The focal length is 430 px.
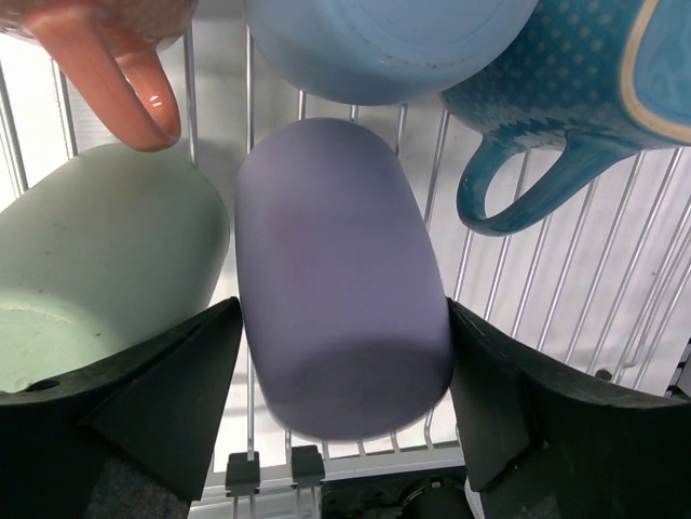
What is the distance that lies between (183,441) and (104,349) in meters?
0.029

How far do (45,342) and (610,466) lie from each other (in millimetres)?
113

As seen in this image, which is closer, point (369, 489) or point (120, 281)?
point (120, 281)

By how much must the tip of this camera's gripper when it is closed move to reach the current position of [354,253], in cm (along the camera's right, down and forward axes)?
(0.5, -1.9, -3.0)

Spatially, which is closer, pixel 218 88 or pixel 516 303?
pixel 218 88

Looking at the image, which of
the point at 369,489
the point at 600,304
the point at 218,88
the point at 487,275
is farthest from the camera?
the point at 369,489

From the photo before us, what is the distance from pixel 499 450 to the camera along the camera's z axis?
0.089m

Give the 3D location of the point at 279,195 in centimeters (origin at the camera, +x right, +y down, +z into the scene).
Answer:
(-2.4, -2.0, 13.4)

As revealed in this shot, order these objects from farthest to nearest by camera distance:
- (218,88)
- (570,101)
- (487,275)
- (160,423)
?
1. (487,275)
2. (218,88)
3. (570,101)
4. (160,423)

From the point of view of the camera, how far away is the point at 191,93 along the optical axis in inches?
8.35

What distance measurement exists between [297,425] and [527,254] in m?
0.232

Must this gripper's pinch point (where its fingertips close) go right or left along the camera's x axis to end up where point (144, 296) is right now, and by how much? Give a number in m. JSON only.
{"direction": "left", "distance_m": 0.050}

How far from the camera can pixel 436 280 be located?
130 mm

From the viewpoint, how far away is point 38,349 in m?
0.097

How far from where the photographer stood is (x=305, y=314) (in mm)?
111

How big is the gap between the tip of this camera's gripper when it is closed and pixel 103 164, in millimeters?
98

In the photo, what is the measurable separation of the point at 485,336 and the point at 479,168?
4.29 inches

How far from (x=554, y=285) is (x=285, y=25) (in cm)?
28.3

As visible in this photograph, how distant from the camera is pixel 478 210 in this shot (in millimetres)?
193

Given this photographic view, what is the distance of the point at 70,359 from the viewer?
0.325 feet

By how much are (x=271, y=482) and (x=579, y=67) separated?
25.3 centimetres

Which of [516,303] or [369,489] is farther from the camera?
[369,489]

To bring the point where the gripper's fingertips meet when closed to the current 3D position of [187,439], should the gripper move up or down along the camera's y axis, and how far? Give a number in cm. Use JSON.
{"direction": "down", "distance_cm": 2.6}

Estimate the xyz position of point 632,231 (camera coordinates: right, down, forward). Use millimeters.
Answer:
(204, -18, 309)

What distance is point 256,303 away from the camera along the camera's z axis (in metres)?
0.122

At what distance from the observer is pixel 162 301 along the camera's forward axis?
0.384 ft

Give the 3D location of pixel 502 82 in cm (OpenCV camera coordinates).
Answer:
(4.8, -5.7, 13.7)
